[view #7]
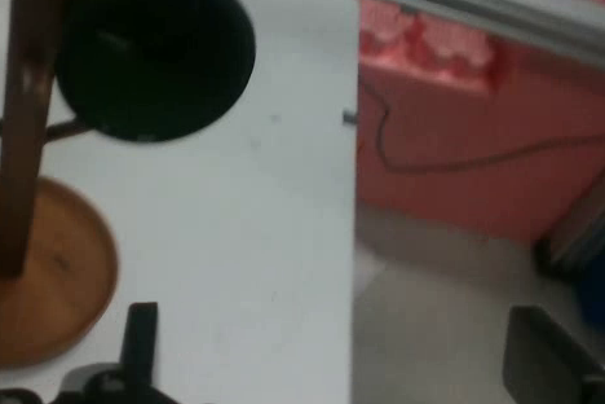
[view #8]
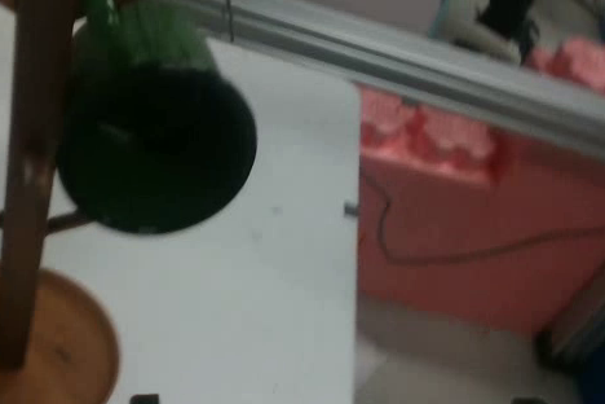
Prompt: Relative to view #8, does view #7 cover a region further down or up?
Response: Down

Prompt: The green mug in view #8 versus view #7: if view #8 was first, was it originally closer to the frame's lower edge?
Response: Yes

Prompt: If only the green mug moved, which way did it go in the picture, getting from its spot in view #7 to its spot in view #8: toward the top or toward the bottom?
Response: Toward the bottom

